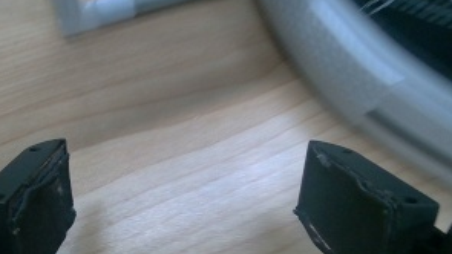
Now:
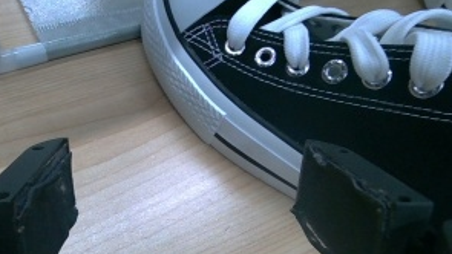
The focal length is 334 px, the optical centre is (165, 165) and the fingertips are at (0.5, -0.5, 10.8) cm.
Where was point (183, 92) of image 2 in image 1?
[320, 54]
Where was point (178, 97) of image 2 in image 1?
[311, 61]
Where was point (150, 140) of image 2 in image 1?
[270, 118]
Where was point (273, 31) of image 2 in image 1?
out of view
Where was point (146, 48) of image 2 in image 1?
out of view
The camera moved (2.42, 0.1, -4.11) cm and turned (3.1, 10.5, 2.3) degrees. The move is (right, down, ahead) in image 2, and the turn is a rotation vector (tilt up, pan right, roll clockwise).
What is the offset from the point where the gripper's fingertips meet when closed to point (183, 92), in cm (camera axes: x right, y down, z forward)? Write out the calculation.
Match in image 1: (320, 54)
Lens distortion: small
Corrected for the turn = (320, 54) rotated by (-3.1, -10.5, -2.3) degrees = (245, 75)
Shift in x = 245 - 183 = 62 px
Pixels from centre = 245 - 165 = 80 px
Depth = (focal length · move right - pixels from centre · move ahead) / shift = (334 · 2.42 - 80 · (-4.11)) / 62 = (808.28 - (-328.8)) / 62 = 1137.08 / 62 = 18.3 cm
Right of the camera = (x - centre x) · depth / focal length = (183 - 165) · 18.3 / 334 = 1.0 cm
Down from the camera = (y - centre y) · depth / focal length = (92 - 165) · 18.3 / 334 = -4.0 cm
Offset = (right, down, depth) - fingertips = (1.0, -4.0, 18.3) - (0.5, -0.5, 10.8) = (0.5, -3.5, 7.5) cm
Would closing now pinch that exact spot? no
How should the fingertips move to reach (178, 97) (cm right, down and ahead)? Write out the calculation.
Match in image 1: (311, 61)
Lens distortion: small
Corrected for the turn = (311, 61) rotated by (-3.1, -10.5, -2.3) degrees = (238, 82)
Shift in x = 238 - 178 = 60 px
Pixels from centre = 238 - 165 = 73 px
Depth = (focal length · move right - pixels from centre · move ahead) / shift = (334 · 2.42 - 73 · (-4.11)) / 60 = (808.28 - (-300.03)) / 60 = 1108.31 / 60 = 18.5 cm
Right of the camera = (x - centre x) · depth / focal length = (178 - 165) · 18.5 / 334 = 0.7 cm
Down from the camera = (y - centre y) · depth / focal length = (97 - 165) · 18.5 / 334 = -3.8 cm
Offset = (right, down, depth) - fingertips = (0.7, -3.8, 18.5) - (0.5, -0.5, 10.8) = (0.2, -3.3, 7.7) cm
Would closing now pinch that exact spot? no
